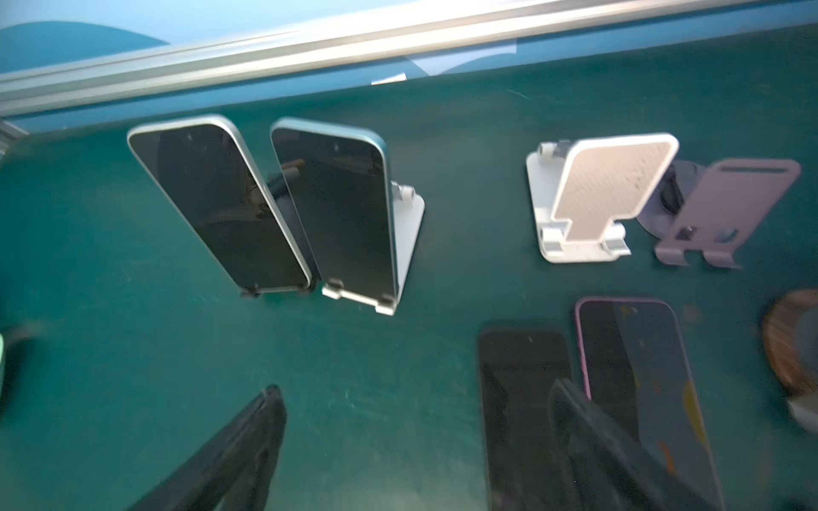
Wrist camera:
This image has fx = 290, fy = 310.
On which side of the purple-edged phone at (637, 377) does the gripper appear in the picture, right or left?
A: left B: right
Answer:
A
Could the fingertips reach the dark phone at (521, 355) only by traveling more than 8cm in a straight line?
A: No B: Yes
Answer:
B
